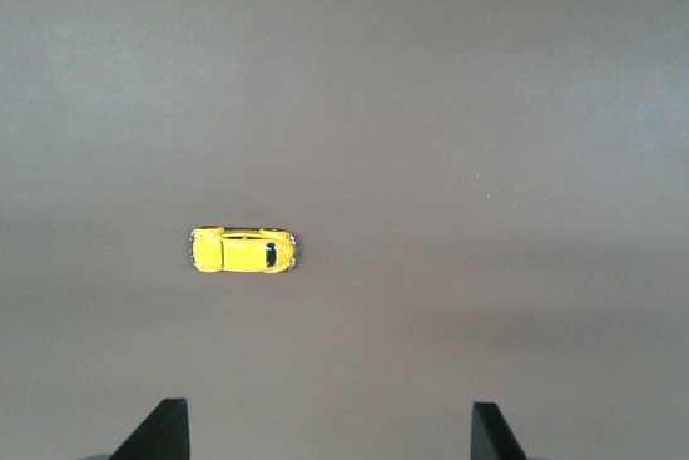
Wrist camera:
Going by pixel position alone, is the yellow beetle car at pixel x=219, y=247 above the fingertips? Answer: yes
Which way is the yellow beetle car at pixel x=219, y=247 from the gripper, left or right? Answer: left
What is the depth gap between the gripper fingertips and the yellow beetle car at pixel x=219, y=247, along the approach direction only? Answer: 33.5 centimetres
